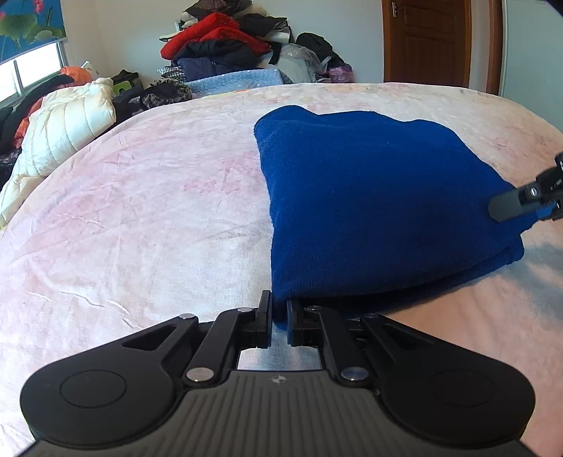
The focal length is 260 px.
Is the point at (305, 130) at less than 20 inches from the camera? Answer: Yes
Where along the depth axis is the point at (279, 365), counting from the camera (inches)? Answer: 5.1
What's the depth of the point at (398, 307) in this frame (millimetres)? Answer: 140
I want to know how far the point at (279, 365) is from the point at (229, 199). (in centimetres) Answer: 16.2
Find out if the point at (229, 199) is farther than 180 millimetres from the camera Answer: Yes
